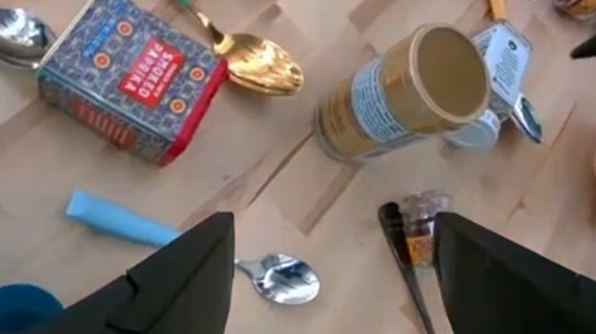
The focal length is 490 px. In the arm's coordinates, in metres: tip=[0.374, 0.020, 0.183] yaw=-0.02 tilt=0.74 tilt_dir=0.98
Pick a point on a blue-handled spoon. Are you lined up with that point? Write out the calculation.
Blue-handled spoon: at (122, 220)
Going straight down, the gripper lands at: (163, 259)
Gap right in the picture ≈ -0.026 m
Gap up in the picture ≈ 0.019 m
Picture right, in the arm's axes = (cos(yaw), sin(yaw)) = (cos(-0.02), sin(-0.02)) = (1.000, -0.020)
Picture up, in the arm's axes = (-sin(yaw), cos(yaw)) = (0.020, 1.000)
Move = gap right × picture right + gap up × picture up = -0.026 × (1.000, -0.020) + 0.019 × (0.020, 1.000) = (-0.026, 0.020) m
New position = tip + move = (0.374, 0.020) + (-0.026, 0.020) = (0.348, 0.040) m
Length of the move = √((-0.026)² + 0.020²) = 0.033 m
Lined up (within 0.02 m)? 0.033 ≥ 0.02, so no
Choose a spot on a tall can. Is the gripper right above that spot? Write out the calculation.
Tall can: at (403, 98)
Going straight down, the gripper lands at: (163, 259)
Gap right in the picture ≈ 0.101 m
Gap up in the picture ≈ 0.082 m
Picture right, in the arm's axes = (cos(yaw), sin(yaw)) = (cos(-0.02), sin(-0.02)) = (1.000, -0.020)
Picture up, in the arm's axes = (-sin(yaw), cos(yaw)) = (0.020, 1.000)
Move = gap right × picture right + gap up × picture up = 0.101 × (1.000, -0.020) + 0.082 × (0.020, 1.000) = (0.103, 0.080) m
New position = tip + move = (0.374, 0.020) + (0.103, 0.080) = (0.477, 0.100) m
Length of the move = √(0.103² + 0.080²) = 0.130 m
Lined up (within 0.02 m)? 0.130 ≥ 0.02, so no
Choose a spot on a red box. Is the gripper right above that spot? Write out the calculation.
Red box: at (134, 75)
Going straight down, the gripper lands at: (163, 259)
Gap right in the picture ≈ -0.030 m
Gap up in the picture ≈ 0.092 m
Picture right, in the arm's axes = (cos(yaw), sin(yaw)) = (cos(-0.02), sin(-0.02)) = (1.000, -0.020)
Picture up, in the arm's axes = (-sin(yaw), cos(yaw)) = (0.020, 1.000)
Move = gap right × picture right + gap up × picture up = -0.030 × (1.000, -0.020) + 0.092 × (0.020, 1.000) = (-0.028, 0.093) m
New position = tip + move = (0.374, 0.020) + (-0.028, 0.093) = (0.346, 0.113) m
Length of the move = √((-0.028)² + 0.093²) = 0.097 m
Lined up (within 0.02 m)? 0.097 ≥ 0.02, so no
